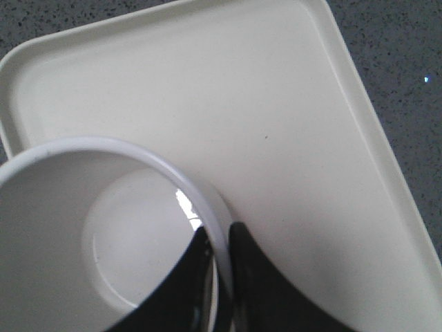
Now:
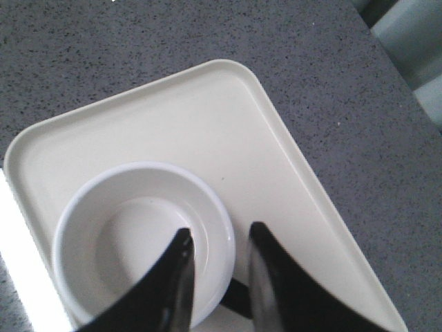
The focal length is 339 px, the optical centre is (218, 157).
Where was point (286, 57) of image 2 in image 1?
out of view
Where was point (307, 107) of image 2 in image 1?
[388, 53]
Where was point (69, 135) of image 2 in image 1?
[76, 59]
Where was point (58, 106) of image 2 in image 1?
[66, 20]
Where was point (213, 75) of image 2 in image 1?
out of view
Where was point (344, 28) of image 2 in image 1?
out of view
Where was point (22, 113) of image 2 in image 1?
[20, 24]
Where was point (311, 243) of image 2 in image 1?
[369, 231]
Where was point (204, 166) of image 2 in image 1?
[244, 118]
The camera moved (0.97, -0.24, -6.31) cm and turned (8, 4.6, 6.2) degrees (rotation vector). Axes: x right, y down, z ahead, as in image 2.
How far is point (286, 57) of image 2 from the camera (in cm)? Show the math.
Same point in image 1: out of view, so can't triangulate
Depth ≈ 34.5 cm
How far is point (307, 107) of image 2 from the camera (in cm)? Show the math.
Same point in image 1: (388, 53)
Lens distortion: small
With the camera's turn undone = (388, 53) rotated by (-8, -4.6, -6.2) degrees = (341, 91)
Parallax in x = 341 - 307 = 34 px
Pixels from centre = 341 - 218 = 123 px
Depth = (focal length · move right - pixels from centre · move ahead) / parallax = (339 · 0.97 - 123 · (-6.31)) / 34 = (328.83 - (-776.13)) / 34 = 1104.96 / 34 = 32.5 cm
